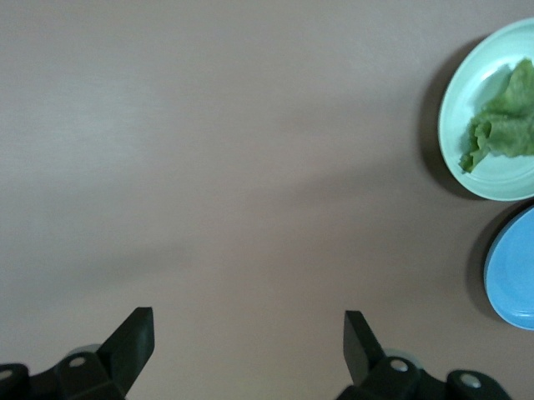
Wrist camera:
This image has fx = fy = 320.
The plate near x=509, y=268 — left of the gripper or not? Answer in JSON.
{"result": false}
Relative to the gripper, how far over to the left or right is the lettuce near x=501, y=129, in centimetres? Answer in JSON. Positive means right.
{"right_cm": 27.7}
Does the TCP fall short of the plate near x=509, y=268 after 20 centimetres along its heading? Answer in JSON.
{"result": true}
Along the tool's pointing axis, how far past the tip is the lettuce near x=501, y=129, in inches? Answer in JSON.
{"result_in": 8.5}
